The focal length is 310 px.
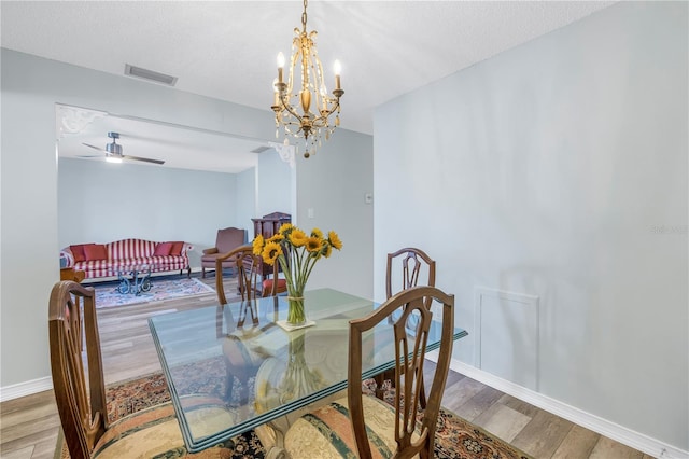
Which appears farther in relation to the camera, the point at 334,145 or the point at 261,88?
the point at 334,145

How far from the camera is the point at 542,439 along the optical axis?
65.4 inches

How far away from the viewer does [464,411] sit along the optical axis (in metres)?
1.91

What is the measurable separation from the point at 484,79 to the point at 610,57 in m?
0.71

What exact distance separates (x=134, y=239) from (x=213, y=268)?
1.69 m

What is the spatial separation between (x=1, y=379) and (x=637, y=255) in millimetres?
3881

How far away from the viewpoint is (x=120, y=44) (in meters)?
2.02

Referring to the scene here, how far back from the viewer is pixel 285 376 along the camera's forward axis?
109 centimetres

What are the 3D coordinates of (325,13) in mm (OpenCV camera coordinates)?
(-103, -1182, 1703)

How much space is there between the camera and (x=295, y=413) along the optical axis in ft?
3.84

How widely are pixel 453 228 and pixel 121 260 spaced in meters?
6.21

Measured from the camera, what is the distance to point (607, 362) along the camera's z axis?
66.6 inches

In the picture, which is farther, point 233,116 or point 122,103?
point 233,116

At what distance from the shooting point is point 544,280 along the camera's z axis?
1.94 m

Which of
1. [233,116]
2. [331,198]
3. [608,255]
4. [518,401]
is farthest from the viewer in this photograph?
[331,198]

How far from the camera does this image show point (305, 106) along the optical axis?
4.90ft

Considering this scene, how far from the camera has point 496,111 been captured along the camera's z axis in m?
2.16

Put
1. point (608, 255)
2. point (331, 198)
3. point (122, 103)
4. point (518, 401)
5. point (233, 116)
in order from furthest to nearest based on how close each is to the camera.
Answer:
point (331, 198), point (233, 116), point (122, 103), point (518, 401), point (608, 255)

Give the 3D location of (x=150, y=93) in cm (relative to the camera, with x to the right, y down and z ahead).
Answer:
(-161, -113, 258)

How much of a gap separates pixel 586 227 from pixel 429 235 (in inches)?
42.8

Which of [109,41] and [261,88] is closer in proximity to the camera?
[109,41]

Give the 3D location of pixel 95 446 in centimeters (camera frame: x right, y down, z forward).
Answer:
(-84, 74, 105)

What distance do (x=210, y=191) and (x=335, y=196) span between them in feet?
15.2
